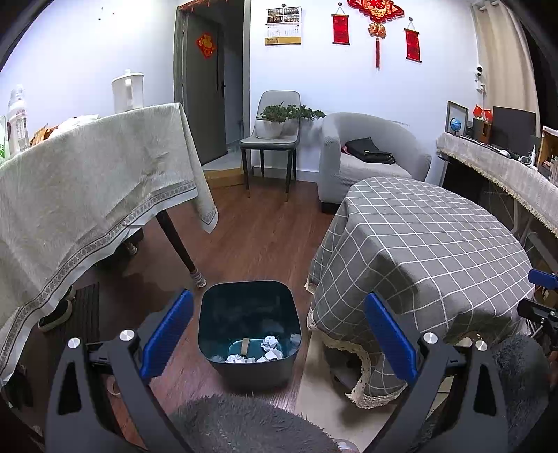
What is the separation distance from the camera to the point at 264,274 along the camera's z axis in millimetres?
956

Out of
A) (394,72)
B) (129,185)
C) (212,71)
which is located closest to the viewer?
(129,185)

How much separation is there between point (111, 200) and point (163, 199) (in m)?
0.175

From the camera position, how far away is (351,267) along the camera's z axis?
0.320 meters

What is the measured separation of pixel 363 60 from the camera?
1224 millimetres

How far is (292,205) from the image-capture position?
1529mm

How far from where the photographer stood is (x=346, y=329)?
358 mm

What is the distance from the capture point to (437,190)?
0.485m

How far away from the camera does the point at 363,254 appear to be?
29.7 centimetres

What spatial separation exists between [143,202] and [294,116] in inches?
53.12

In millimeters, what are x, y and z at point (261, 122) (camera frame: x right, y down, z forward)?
(-116, -786, 1403)

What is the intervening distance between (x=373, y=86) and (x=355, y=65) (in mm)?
233

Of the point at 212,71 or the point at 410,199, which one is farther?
the point at 212,71

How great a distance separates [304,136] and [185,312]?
186.8cm

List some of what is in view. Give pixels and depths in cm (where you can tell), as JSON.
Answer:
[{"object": "grey armchair", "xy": [338, 171], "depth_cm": 120.1}, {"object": "beige cloth", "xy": [87, 188]}, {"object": "grey checked cloth", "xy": [429, 251], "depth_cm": 25.9}, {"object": "grey fuzzy cushion", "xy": [244, 425]}, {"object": "dark teal trash bin", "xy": [249, 328], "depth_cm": 65.4}]

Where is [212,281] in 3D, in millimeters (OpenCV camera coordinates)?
(-291, 225, 906)

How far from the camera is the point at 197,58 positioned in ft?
5.778

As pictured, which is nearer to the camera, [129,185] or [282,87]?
[129,185]
